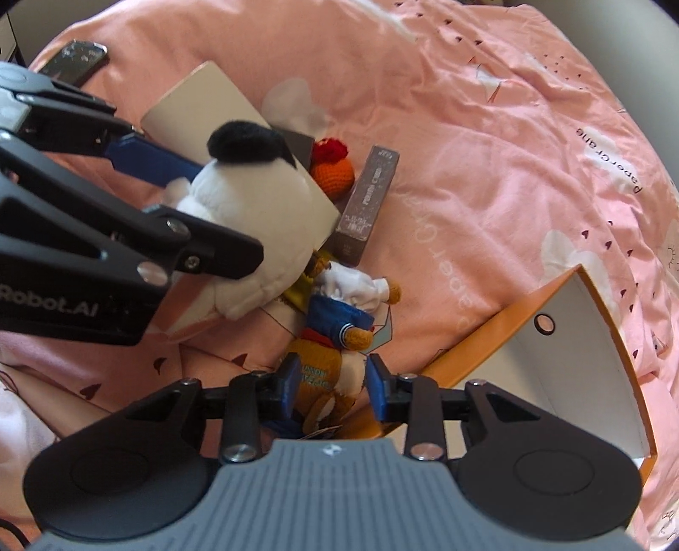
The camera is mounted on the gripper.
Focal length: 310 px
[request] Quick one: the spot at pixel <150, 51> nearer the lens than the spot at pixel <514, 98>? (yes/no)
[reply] yes
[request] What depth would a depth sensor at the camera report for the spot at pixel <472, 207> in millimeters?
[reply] 279 millimetres
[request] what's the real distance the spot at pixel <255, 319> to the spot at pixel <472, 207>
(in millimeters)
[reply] 225 millimetres
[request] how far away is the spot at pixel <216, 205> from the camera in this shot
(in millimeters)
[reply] 106 millimetres
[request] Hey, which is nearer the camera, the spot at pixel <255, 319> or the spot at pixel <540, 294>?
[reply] the spot at pixel <540, 294>
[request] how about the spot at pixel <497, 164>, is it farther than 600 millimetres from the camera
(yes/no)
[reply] no
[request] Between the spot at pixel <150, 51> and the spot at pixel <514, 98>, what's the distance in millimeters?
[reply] 472 millimetres
